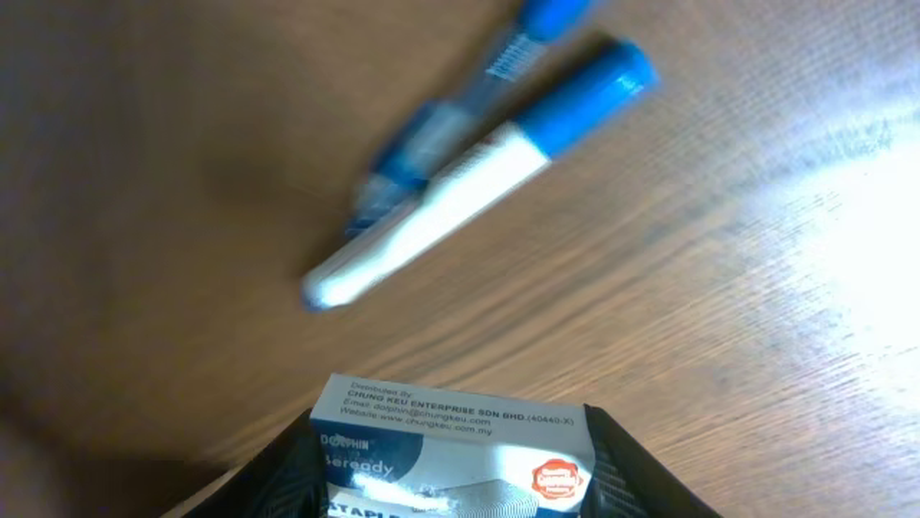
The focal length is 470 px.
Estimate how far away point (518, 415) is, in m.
0.087
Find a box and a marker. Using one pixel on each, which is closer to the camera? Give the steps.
Box: pixel (433, 452), depth ~ 8.1 cm
Marker: pixel (519, 150), depth ~ 13.9 cm
Comparison: 8.1 < 13.9
Answer: box
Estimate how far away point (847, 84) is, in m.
0.132
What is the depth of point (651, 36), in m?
0.135
